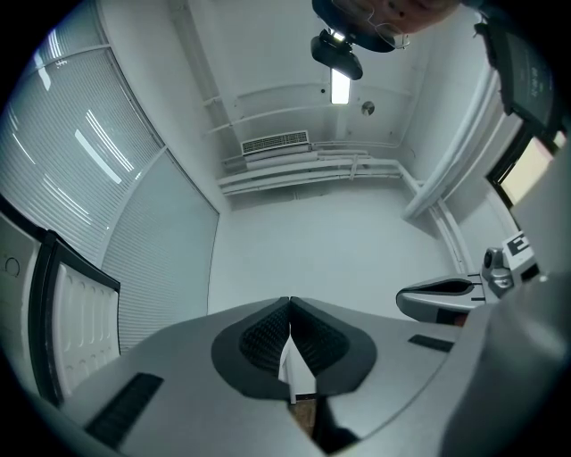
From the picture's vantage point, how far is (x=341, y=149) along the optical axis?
6.344 feet

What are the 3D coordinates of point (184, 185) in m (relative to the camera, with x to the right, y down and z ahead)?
(-1.074, -0.455, 1.156)

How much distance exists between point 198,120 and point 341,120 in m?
1.972

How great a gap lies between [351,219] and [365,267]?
2.331ft

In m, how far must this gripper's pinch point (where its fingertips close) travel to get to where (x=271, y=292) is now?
1.556

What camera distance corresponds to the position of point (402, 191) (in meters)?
2.027

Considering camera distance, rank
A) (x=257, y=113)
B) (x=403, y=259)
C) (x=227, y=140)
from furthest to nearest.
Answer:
(x=227, y=140)
(x=257, y=113)
(x=403, y=259)

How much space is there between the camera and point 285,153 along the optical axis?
168.7 centimetres

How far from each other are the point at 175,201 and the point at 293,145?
149.9 cm

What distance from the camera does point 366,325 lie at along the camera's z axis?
0.200ft

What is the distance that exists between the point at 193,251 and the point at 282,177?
4.897ft

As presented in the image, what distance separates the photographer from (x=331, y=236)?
1757 mm

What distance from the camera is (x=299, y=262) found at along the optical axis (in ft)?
5.366

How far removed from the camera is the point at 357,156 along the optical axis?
166.3cm

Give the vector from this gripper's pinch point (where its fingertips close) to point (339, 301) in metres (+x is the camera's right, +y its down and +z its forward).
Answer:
(0.575, 0.766, 1.257)

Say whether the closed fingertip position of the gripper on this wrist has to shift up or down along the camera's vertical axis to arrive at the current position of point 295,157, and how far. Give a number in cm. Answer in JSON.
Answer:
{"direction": "up", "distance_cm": 102.9}

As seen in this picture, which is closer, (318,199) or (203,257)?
(203,257)

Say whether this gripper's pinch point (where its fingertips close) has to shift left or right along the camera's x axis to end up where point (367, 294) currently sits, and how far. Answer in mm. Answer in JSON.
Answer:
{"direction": "right", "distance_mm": 915}

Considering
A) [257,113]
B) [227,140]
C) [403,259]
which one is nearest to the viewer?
[403,259]

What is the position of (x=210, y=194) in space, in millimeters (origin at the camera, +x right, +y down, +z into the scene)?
(-1032, -464, 1611)

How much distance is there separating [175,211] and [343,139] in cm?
241.7

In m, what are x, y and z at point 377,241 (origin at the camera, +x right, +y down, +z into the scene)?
(1.229, 0.170, 1.643)

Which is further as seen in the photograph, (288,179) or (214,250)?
(288,179)

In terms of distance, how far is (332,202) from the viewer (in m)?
2.036

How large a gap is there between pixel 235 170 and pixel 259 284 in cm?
187.7

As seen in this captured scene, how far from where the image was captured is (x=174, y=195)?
1023mm

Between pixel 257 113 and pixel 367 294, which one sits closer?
pixel 367 294
